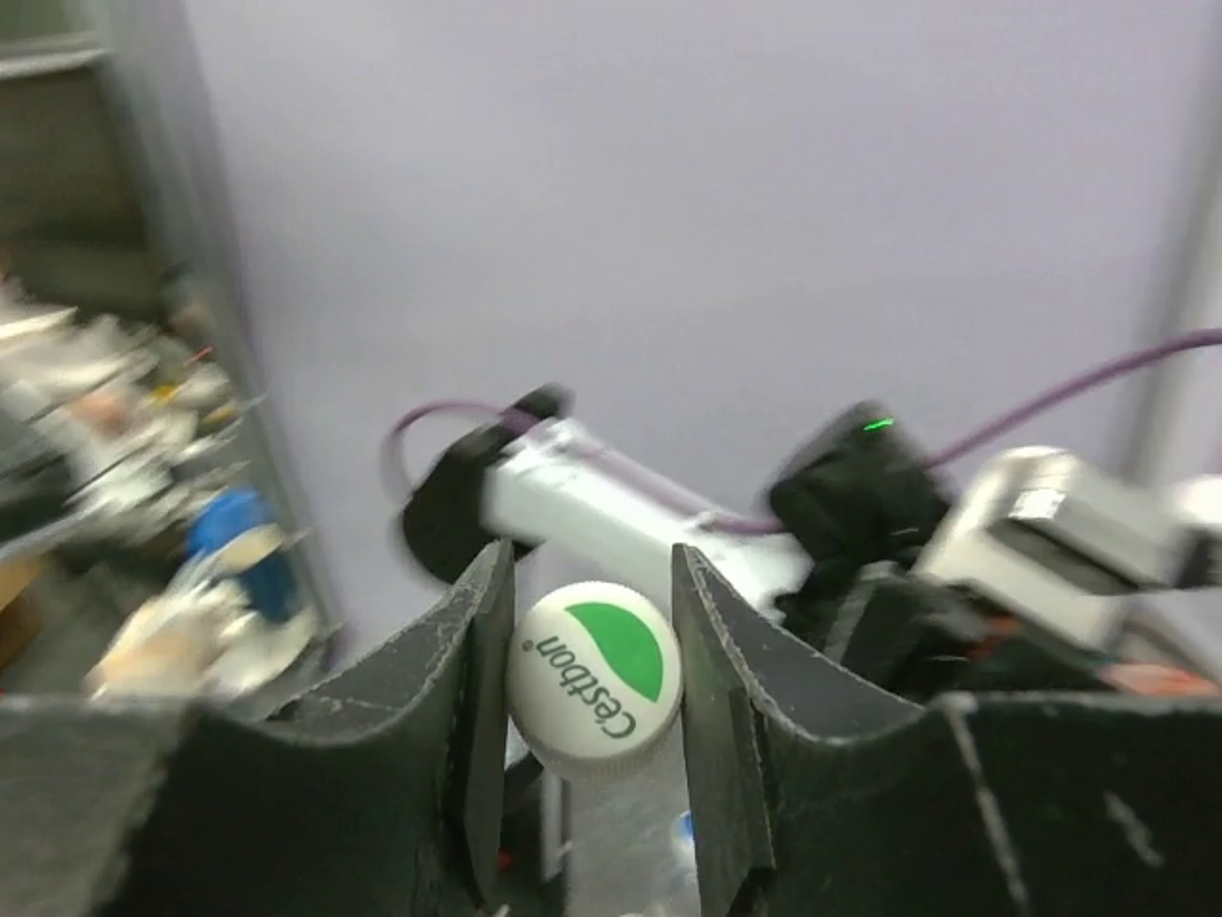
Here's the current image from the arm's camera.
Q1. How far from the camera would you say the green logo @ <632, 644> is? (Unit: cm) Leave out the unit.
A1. 12.7

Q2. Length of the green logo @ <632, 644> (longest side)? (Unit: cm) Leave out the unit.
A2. 1.8

